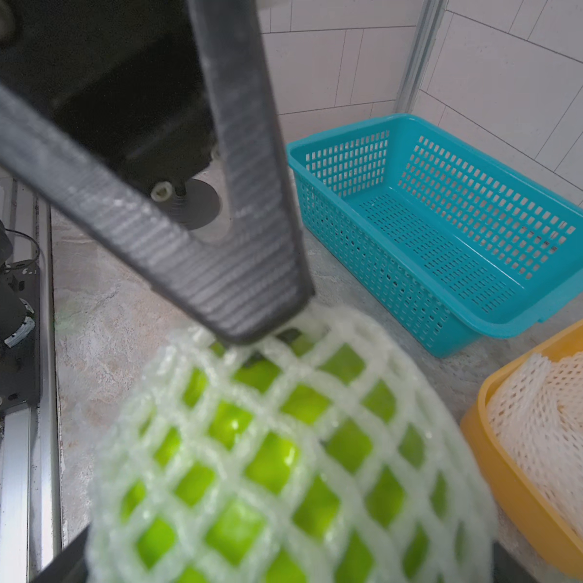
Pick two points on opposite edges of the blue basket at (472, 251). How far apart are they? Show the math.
True span ~ 25.1 cm
Edges: (367, 287), (495, 160)
Span in pixels = sqrt((495 - 367)**2 + (287 - 160)**2) = 180 px
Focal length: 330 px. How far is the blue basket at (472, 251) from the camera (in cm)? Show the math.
Depth = focal length * true span / span in pixels = 330 * 25.1 / 180 = 46.0 cm
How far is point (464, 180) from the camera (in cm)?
48.6
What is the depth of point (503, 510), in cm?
29.3
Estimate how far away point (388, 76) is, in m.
0.681
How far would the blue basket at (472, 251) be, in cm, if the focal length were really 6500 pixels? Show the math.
Depth = focal length * true span / span in pixels = 6500 * 25.1 / 180 = 906.4 cm
